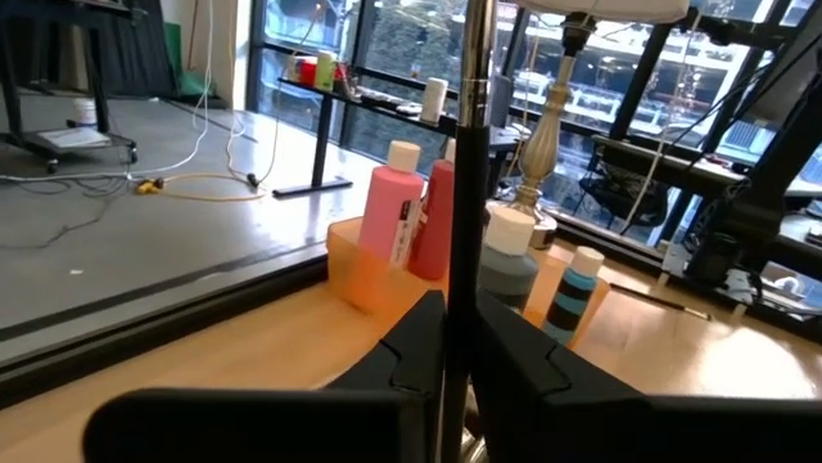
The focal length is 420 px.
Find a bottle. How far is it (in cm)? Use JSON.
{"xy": [394, 190], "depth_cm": 36.8}
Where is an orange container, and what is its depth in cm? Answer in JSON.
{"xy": [375, 284], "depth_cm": 39.4}
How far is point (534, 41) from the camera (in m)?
3.302
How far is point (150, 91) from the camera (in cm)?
437.3
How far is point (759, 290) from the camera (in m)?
0.634
